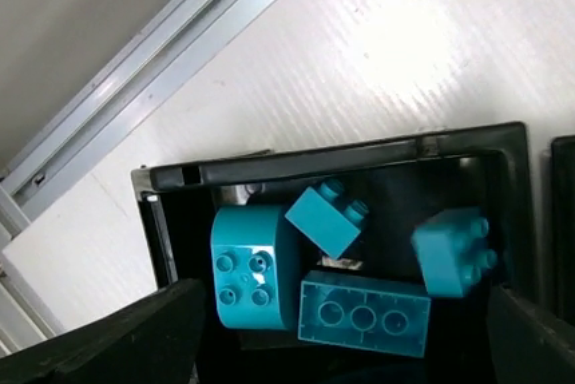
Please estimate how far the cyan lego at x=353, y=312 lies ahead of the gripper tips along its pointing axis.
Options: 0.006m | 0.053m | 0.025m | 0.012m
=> 0.053m
